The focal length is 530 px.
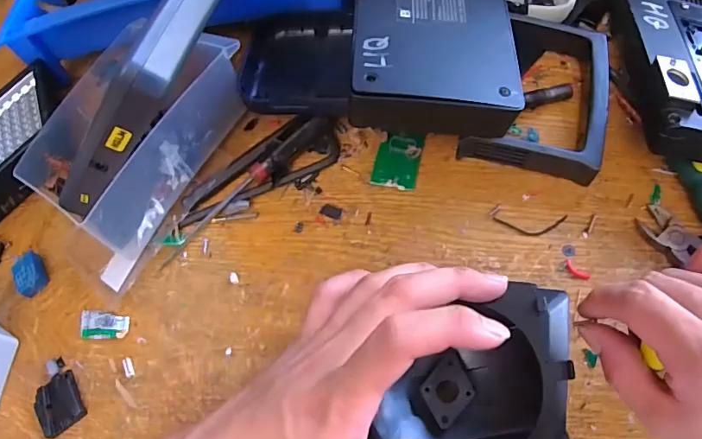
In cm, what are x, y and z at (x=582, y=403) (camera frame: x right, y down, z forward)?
(13.0, 10.2, 26.7)

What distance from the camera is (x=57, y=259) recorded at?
1.173 ft

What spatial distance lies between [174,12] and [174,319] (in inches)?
7.38

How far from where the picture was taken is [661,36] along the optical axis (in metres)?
0.300

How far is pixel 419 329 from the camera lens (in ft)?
0.665

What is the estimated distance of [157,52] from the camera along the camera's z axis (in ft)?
0.728

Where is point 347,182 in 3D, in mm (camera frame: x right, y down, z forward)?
(-2, -24, 343)

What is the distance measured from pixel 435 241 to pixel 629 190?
135 millimetres

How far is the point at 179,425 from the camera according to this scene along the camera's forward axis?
0.972ft

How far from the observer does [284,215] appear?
0.341m

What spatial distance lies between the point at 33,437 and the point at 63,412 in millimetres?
40

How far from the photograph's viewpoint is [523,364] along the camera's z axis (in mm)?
243

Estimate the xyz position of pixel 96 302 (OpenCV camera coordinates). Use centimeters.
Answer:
(-17.9, 5.1, 33.8)

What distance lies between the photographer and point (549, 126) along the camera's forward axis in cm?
34.0

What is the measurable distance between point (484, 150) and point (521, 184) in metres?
0.033

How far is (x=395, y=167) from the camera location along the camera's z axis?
338 mm
